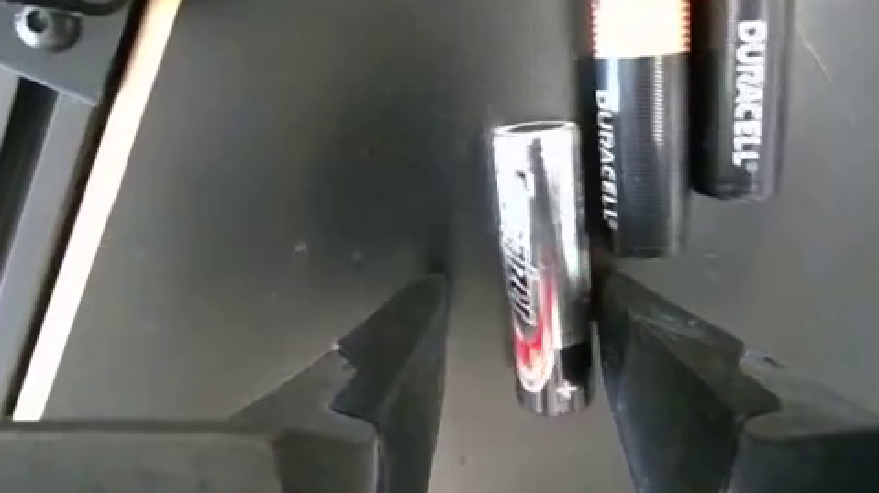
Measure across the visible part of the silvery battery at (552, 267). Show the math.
Physical size ≈ 1.5 cm
Edges: (502, 271), (590, 264)
Size in the image = √((590 - 502)² + (271 - 264)²) = 88 px
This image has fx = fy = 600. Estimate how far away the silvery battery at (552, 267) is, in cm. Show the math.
Distance from the camera = focal length × physical size / size in the image = 600 × 1.5 / 88 = 10.2 cm
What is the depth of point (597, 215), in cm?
10.7
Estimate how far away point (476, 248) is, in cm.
10.7
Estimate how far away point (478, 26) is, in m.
0.098
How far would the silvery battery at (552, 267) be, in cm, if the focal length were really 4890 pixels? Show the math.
Distance from the camera = focal length × physical size / size in the image = 4890 × 1.5 / 88 = 83.4 cm
